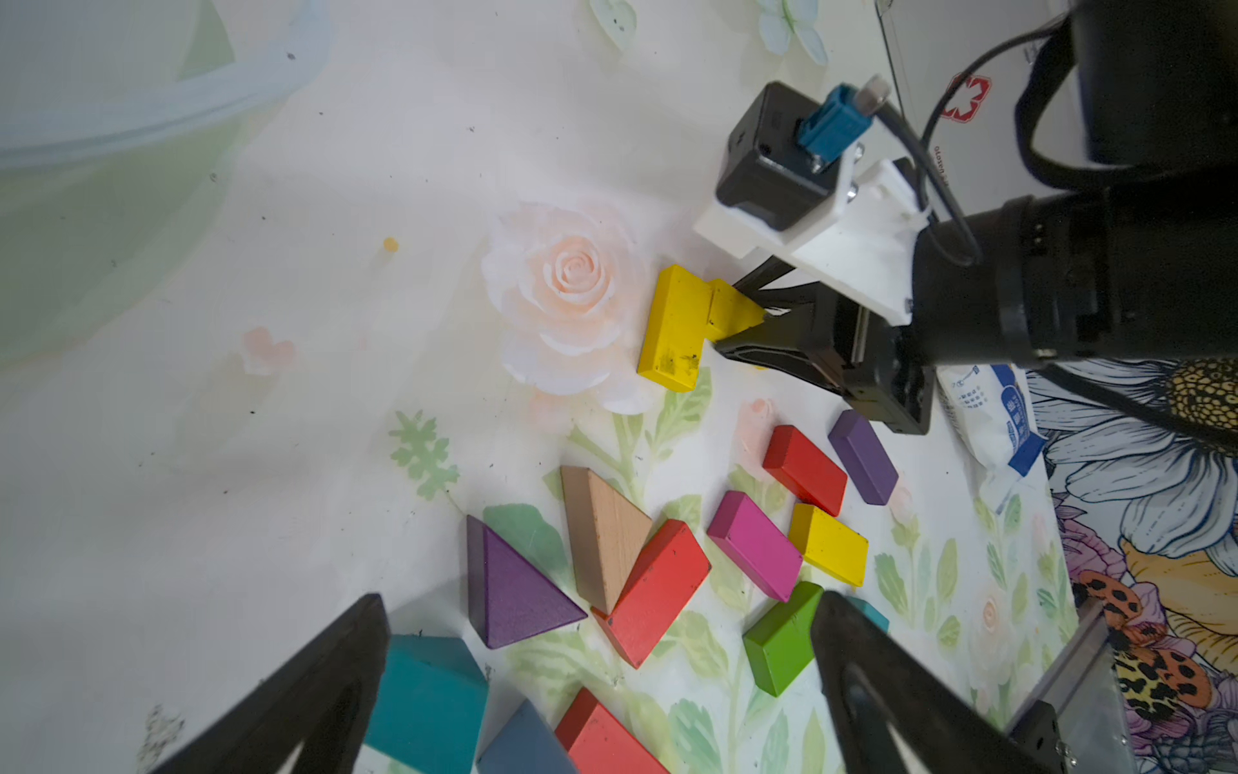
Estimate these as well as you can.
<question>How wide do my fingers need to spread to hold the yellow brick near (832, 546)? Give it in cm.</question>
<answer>3.4cm</answer>
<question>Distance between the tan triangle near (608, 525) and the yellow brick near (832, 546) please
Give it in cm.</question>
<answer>17.6cm</answer>
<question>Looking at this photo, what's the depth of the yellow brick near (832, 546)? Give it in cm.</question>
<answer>27.7cm</answer>
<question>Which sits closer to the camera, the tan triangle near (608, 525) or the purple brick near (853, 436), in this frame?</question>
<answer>the tan triangle</answer>
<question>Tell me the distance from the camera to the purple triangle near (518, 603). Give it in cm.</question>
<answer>16.2cm</answer>
